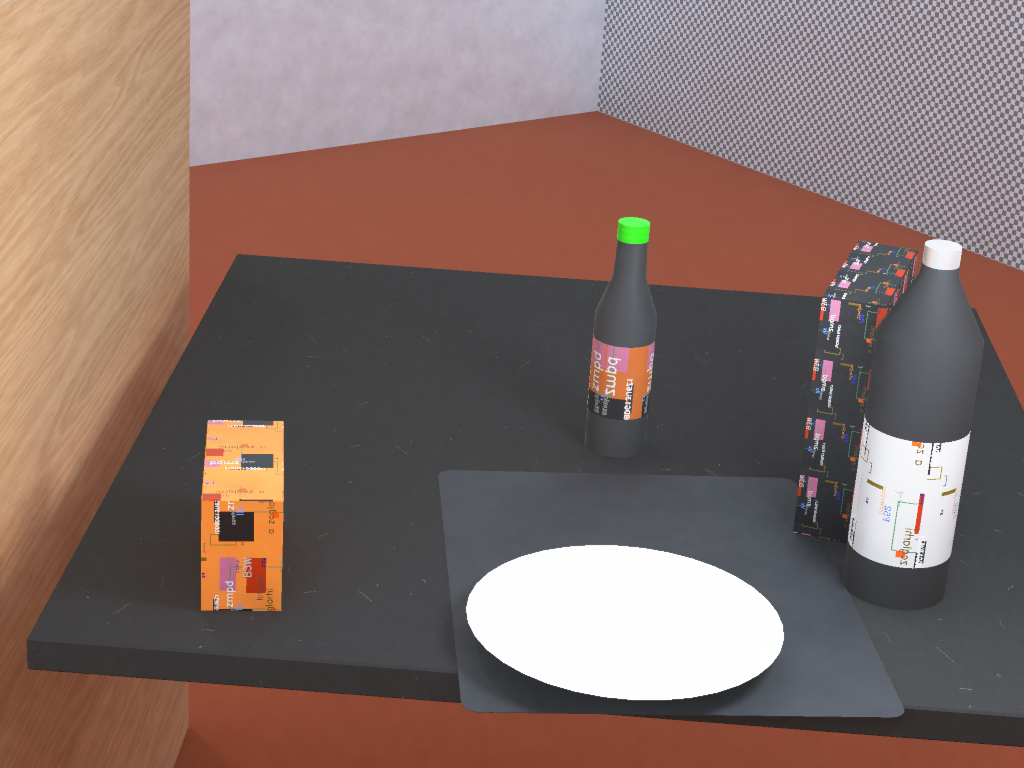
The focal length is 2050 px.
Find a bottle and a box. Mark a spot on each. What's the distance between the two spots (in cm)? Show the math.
Bottle: at (915, 439), depth ≈ 167.7 cm
Box: at (242, 516), depth ≈ 163.2 cm
Difference across the image ≈ 54.9 cm
Depth difference = 167.7 - 163.2 = 4.5 cm
Straight-line distance = √(difference across the image² + depth difference²) = √(54.9² + 4.5²) = 55.1 cm
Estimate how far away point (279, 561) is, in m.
1.650
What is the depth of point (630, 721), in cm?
283.6
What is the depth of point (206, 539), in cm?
163.6
